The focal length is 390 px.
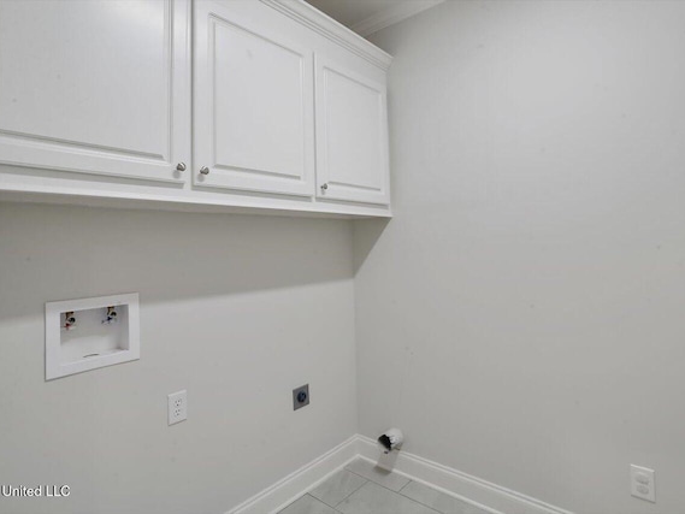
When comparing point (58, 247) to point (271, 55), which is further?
point (271, 55)

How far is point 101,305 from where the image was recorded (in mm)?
1293

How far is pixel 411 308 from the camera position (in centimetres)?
203

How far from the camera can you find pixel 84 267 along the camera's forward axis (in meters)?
1.27

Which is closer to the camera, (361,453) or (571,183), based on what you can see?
(571,183)

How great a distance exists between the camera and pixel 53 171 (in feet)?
3.17

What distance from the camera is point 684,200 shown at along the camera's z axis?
4.33 feet

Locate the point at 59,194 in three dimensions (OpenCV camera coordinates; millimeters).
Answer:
(-700, -155, 981)

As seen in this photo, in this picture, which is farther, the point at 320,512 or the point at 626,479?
the point at 320,512

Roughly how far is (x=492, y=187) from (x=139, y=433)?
1718mm

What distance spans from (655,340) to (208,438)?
68.3 inches

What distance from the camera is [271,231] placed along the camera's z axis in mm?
1848

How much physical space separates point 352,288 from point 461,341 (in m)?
0.69

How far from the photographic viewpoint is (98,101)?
1.03 m

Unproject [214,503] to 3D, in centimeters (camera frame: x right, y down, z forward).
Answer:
(-52, 100, 159)

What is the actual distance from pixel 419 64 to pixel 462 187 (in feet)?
2.25

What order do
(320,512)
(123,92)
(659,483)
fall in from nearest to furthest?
(123,92) → (659,483) → (320,512)

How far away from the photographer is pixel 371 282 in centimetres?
219

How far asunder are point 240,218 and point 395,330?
100cm

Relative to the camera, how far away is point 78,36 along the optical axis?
0.99m

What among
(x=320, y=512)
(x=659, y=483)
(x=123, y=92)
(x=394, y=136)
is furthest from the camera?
(x=394, y=136)

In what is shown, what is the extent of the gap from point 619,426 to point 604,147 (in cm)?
107

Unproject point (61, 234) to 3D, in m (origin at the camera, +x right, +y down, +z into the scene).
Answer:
(-0.87, -0.07, 1.22)
